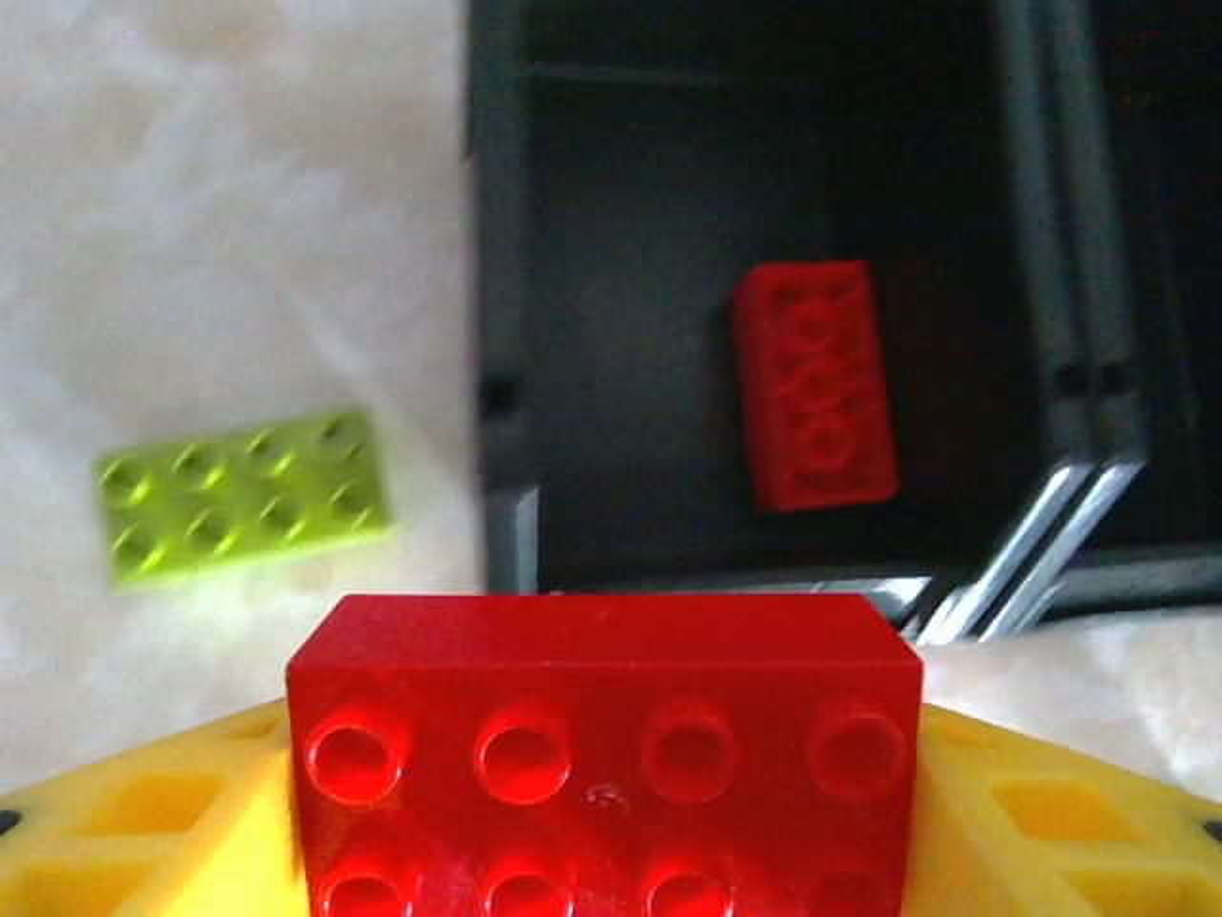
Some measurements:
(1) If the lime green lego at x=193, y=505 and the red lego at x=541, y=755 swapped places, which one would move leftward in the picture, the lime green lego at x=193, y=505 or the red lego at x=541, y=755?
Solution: the red lego
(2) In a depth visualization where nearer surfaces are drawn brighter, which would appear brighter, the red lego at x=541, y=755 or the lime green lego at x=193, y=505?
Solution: the red lego
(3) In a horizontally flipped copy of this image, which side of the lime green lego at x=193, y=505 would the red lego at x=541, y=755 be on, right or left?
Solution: left
